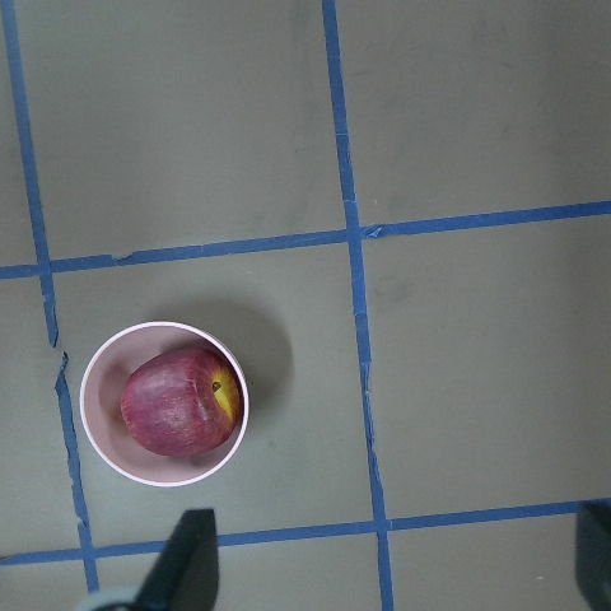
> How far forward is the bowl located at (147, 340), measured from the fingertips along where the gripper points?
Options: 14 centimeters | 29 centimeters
29 centimeters
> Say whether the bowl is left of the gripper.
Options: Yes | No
Yes
